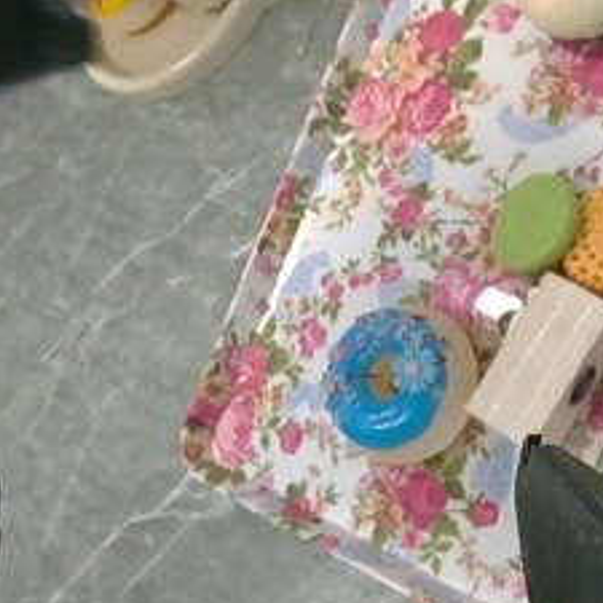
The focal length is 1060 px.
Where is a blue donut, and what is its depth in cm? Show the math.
Pixel: (389, 341)
Opposite edges: (385, 309), (385, 448)
Span in the image = 448 - 309 = 139 px
Physical span ≈ 6.0 cm
Distance from the camera = focal length · physical span / span in the image = 1060 · 6.0 / 139 = 45.8 cm
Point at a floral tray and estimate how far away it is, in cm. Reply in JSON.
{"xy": [448, 100], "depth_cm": 50.8}
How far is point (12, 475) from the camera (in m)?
0.634
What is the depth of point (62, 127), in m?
0.695
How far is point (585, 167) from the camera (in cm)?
45.3
